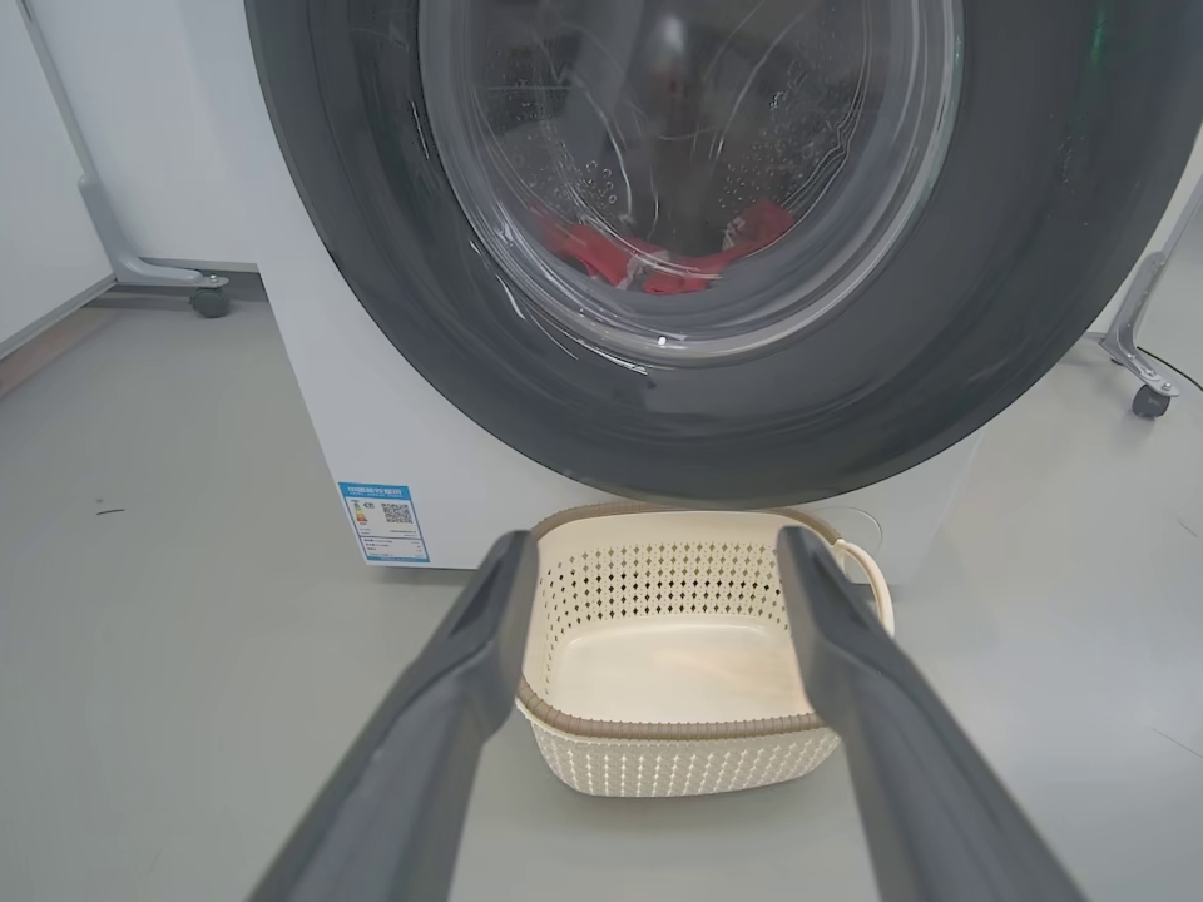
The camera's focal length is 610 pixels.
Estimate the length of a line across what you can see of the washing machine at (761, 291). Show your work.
Actual span ≈ 47.2 cm
Edges: (267, 291), (1113, 291)
Span in pixels = 1113 - 267 = 846 px
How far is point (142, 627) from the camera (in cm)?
49.4
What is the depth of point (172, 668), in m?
0.471
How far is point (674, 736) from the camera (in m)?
0.369
